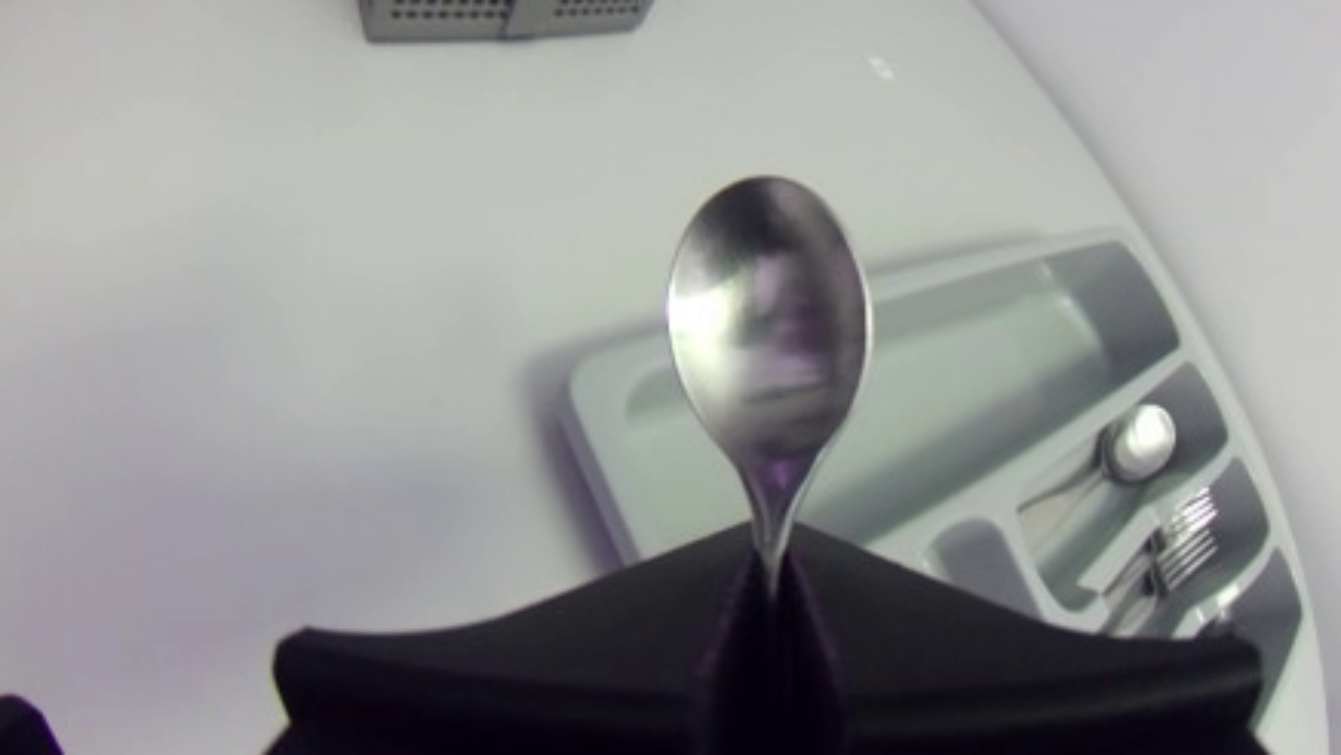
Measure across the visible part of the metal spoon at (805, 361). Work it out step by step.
True size: about 2.5 cm
Edge pixels: (696, 410), (869, 333)
Apparent size = sqrt((869 - 696)^2 + (410 - 333)^2) = 189 px
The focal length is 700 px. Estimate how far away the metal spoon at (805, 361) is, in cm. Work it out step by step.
Distance = focal length * true size / apparent size = 700 * 2.5 / 189 = 9.3 cm
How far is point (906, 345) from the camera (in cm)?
31.6
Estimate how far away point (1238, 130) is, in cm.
50.5
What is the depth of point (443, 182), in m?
0.231
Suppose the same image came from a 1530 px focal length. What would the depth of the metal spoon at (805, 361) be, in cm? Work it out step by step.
Distance = focal length * true size / apparent size = 1530 * 2.5 / 189 = 20.2 cm
